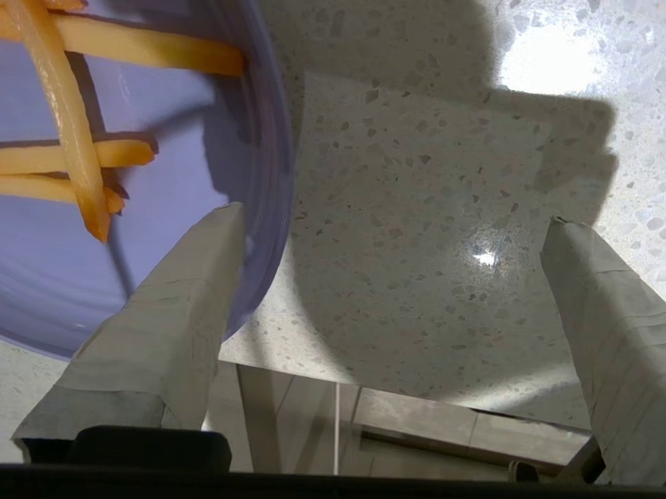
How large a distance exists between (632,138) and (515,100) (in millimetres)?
35

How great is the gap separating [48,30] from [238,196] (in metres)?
0.074

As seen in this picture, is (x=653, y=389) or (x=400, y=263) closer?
(x=653, y=389)

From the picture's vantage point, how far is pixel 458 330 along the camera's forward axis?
0.173 m

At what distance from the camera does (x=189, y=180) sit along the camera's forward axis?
0.544 ft

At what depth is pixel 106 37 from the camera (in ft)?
0.456

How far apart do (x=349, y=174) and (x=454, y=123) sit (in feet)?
0.123

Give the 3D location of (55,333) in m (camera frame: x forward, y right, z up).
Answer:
(0.198, -0.120, -0.036)

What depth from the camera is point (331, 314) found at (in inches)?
7.30

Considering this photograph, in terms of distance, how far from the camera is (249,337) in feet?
0.672

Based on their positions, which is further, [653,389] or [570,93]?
[570,93]

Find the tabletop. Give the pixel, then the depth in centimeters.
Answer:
(436, 174), 14.3 centimeters

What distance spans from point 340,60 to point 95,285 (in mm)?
148

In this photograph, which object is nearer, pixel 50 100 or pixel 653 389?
pixel 653 389

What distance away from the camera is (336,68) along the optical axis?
13.4cm

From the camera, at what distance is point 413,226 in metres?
0.154

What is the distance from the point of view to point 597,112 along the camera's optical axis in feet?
0.397

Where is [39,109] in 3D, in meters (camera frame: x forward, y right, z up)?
(0.164, -0.105, 0.050)
